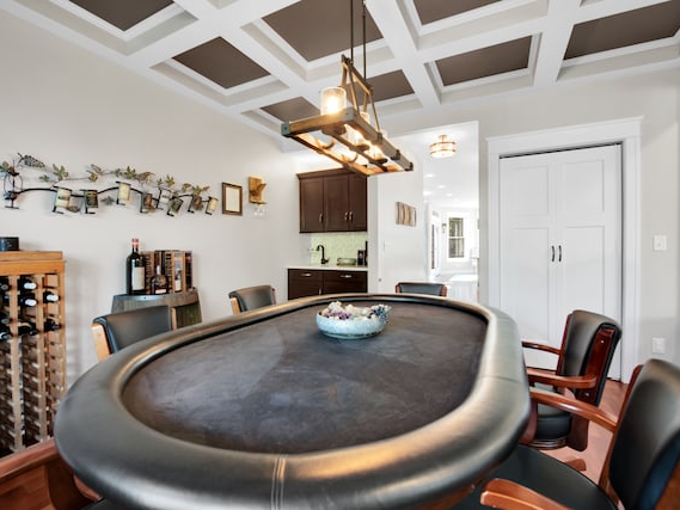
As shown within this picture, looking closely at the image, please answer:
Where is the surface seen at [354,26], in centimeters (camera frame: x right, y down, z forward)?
(10, -157, 235)

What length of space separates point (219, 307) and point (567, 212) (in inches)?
139

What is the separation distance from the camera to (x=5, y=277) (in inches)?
72.8

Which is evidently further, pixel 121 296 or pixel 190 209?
pixel 190 209

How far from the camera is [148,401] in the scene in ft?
2.71

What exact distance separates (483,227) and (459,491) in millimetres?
3160

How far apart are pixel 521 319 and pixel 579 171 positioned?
144 centimetres

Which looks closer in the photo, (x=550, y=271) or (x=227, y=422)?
(x=227, y=422)

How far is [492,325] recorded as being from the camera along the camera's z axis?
1.45 metres

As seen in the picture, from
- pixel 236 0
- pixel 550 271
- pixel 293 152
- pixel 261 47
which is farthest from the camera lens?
pixel 293 152

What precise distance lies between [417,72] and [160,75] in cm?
218

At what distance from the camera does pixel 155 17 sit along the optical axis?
7.54 feet

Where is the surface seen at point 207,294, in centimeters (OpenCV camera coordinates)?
(-139, 41, 349)

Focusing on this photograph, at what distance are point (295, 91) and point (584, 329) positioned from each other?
2839 millimetres

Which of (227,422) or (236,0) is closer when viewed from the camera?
(227,422)

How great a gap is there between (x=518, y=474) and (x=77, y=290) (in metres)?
2.87

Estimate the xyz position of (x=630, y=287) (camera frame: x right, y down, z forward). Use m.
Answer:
(2.41, 0.27, 2.92)

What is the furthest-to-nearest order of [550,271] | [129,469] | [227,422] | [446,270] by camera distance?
[446,270], [550,271], [227,422], [129,469]

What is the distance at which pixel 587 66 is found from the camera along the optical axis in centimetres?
292

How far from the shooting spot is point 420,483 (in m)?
0.49

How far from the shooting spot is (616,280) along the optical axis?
3011 mm

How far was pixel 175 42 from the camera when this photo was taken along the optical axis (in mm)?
2398

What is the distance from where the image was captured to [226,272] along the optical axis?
3.72 meters
